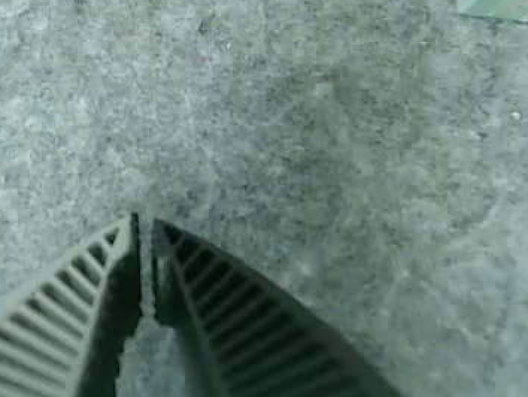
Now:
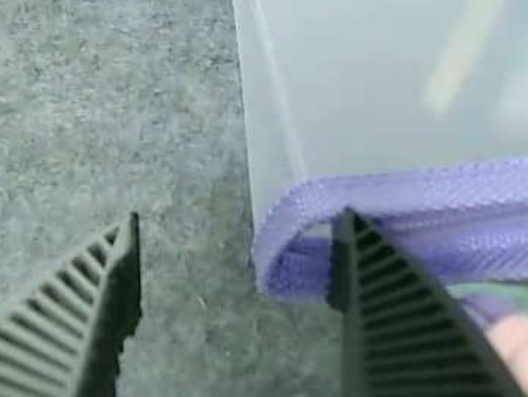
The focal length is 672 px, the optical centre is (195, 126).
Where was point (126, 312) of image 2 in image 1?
on the gripper
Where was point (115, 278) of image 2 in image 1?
on the gripper
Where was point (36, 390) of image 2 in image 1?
on the gripper
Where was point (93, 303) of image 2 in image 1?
on the gripper
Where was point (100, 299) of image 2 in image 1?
on the gripper
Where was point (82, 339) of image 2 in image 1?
on the gripper
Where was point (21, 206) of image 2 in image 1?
out of view
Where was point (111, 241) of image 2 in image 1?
on the gripper
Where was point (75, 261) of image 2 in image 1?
on the gripper
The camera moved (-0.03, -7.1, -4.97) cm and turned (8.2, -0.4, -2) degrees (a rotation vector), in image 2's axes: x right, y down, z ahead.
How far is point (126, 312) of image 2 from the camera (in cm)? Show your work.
Same point in image 1: it moves with the camera, so can't triangulate
Depth ≈ 11.3 cm
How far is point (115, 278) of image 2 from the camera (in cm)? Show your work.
Same point in image 1: it moves with the camera, so can't triangulate
Depth ≈ 10.7 cm
